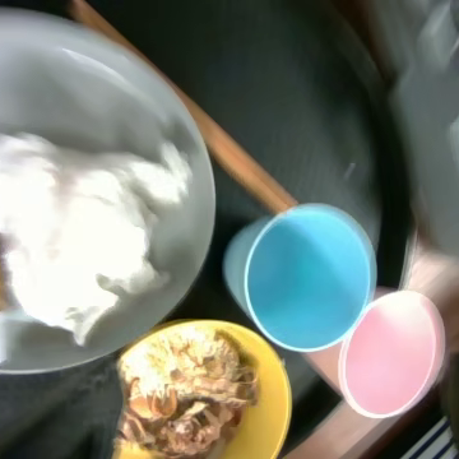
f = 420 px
Tell me the gap between the fingertips and the yellow bowl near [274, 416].
A) 34.3 cm
B) 19.9 cm
C) 58.9 cm
D) 11.6 cm
B
